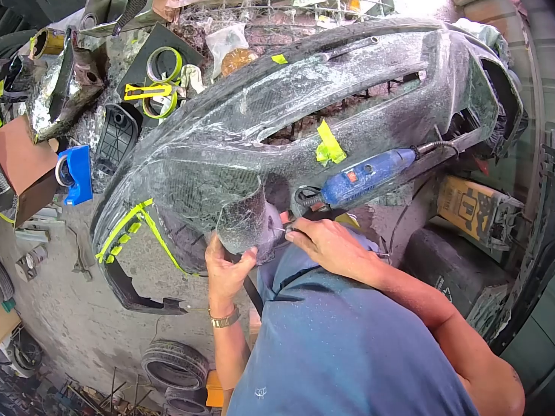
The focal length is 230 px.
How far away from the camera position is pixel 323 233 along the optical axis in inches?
13.14

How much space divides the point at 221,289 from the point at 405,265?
170.7cm

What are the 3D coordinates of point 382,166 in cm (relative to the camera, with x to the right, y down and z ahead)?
(17.6, -7.0, 35.7)

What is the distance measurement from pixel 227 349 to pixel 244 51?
0.547m

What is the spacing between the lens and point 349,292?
1.049ft

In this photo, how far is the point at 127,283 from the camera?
2.153ft

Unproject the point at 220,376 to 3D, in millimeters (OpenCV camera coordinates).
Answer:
(-97, 312, 337)

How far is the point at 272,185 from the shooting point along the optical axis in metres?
0.358

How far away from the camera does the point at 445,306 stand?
0.922 ft

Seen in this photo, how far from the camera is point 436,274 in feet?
3.817

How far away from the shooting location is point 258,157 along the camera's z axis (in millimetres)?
334

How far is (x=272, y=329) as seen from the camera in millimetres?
327

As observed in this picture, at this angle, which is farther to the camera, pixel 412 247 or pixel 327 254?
pixel 412 247

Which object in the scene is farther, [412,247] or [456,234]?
[412,247]

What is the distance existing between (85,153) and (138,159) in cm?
26.4

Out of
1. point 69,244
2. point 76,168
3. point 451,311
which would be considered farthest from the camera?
point 69,244

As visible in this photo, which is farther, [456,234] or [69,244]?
[69,244]

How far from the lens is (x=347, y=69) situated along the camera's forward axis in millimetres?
329

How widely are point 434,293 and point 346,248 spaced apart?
0.594ft

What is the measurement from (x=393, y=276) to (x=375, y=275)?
3.1cm

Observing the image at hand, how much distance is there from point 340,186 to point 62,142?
779 millimetres

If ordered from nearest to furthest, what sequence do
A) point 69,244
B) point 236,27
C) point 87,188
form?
point 236,27
point 87,188
point 69,244

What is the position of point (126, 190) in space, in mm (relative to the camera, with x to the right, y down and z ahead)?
(-299, -37, 390)
